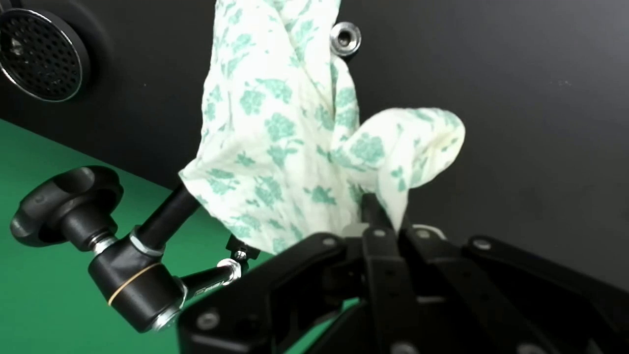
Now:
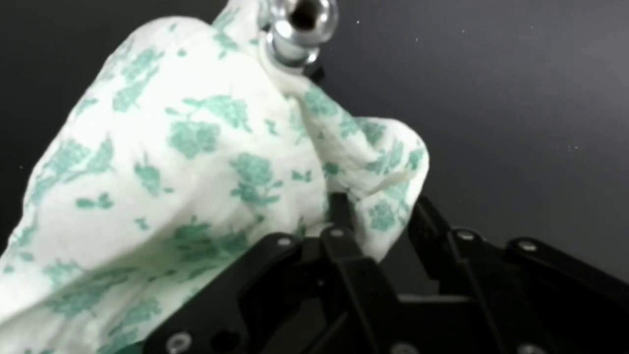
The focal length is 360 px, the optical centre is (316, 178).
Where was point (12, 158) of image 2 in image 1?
[139, 78]
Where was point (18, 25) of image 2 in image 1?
out of view
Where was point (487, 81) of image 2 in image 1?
[496, 26]
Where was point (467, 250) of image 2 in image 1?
on the gripper
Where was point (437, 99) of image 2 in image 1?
[453, 40]
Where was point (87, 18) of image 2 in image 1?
out of view
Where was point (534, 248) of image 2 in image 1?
on the gripper
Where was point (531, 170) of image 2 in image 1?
[525, 100]
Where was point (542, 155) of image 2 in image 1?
[536, 88]
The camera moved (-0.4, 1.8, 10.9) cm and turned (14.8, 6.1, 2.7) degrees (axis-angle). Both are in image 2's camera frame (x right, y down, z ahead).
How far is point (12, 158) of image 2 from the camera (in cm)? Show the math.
Same point in image 1: (139, 78)
Lens distortion: small
With the camera's turn undone = (139, 78) rotated by (-14.8, -6.1, -2.7) degrees = (93, 180)
Parallax in x = 93 − 12 = 81 px
Pixels from centre = 93 − 316 = -223 px
Depth = (focal length × move right − pixels from centre × move ahead) / parallax = (360 × (-0.4) − (-223) × 10.9) / 81 = (-144 − (-2430.7)) / 81 = 2286.7 / 81 = 28.2 cm
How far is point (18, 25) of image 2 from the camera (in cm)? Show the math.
Same point in image 1: out of view, so can't triangulate
Depth ≈ 25.2 cm
